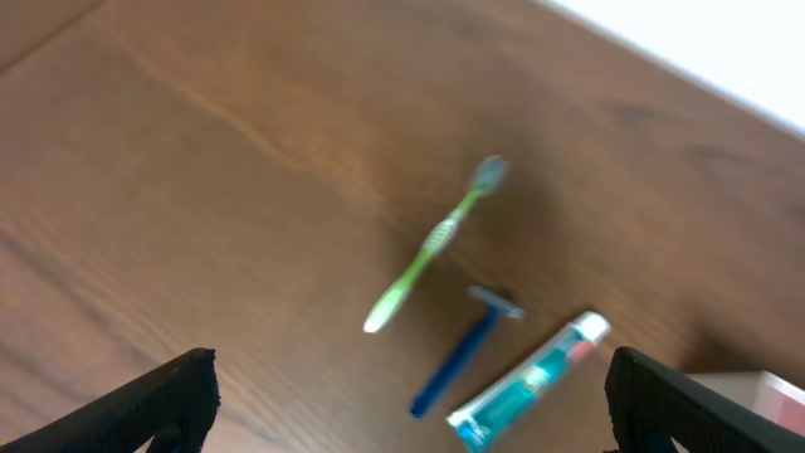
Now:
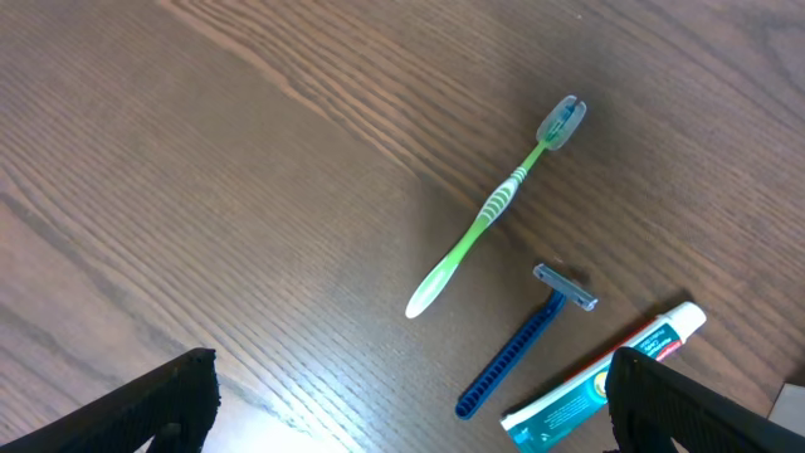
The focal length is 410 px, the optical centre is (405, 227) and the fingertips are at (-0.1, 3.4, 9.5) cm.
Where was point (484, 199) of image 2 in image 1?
[427, 233]
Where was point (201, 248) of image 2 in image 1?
[186, 277]
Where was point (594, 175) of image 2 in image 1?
[517, 217]
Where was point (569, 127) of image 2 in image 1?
[495, 179]
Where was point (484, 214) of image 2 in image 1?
[427, 245]
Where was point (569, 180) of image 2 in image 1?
[497, 221]
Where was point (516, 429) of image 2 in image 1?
[462, 425]
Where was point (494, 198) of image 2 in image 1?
[437, 232]
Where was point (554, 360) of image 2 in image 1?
[489, 364]
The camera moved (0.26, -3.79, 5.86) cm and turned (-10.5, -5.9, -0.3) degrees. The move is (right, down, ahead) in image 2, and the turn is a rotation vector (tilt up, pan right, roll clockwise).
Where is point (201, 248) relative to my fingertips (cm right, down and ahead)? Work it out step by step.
In image 1: (186, 277)
Lens distortion: small
Without the rotation = (186, 277) rotated by (10.5, 5.9, 0.3) degrees = (239, 200)
Parallax in y = 200 − 248 = -48 px
Pixels from centre = 200 − 227 = -27 px
Depth = (focal length × move down − pixels from centre × move ahead) / parallax = (410 × (-3.79) − (-27) × 5.86) / (-48) = (-1553.9 − (-158.22)) / (-48) = -1395.68 / (-48) = 29.1 cm
Right of the camera = (x − centre x) × depth / focal length = (201 − 405) × 29.1 / 410 = -14.5 cm
Down from the camera = (y − centre y) × depth / focal length = (248 − 227) × 29.1 / 410 = 1.5 cm
Offset = (right, down, depth) − fingertips = (-14.5, 1.5, 29.1) − (-0.1, 3.4, 9.5) = (-14.4, -1.9, 19.6) cm
Between the fingers? no
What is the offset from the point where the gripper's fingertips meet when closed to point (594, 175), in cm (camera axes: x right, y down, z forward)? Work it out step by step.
In image 1: (517, 217)
Lens distortion: small
Without the rotation = (517, 217) rotated by (10.5, 5.9, 0.3) degrees = (567, 140)
Parallax in y = 140 − 175 = -35 px
Pixels from centre = 140 − 227 = -87 px
Depth = (focal length × move down − pixels from centre × move ahead) / parallax = (410 × (-3.79) − (-87) × 5.86) / (-35) = (-1553.9 − (-509.82)) / (-35) = -1044.08 / (-35) = 29.8 cm
Right of the camera = (x − centre x) × depth / focal length = (594 − 405) × 29.8 / 410 = 13.7 cm
Down from the camera = (y − centre y) × depth / focal length = (175 − 227) × 29.8 / 410 = -3.8 cm
Offset = (right, down, depth) − fingertips = (13.7, -3.8, 29.8) − (-0.1, 3.4, 9.5) = (13.8, -7.2, 20.3) cm
Between the fingers? no
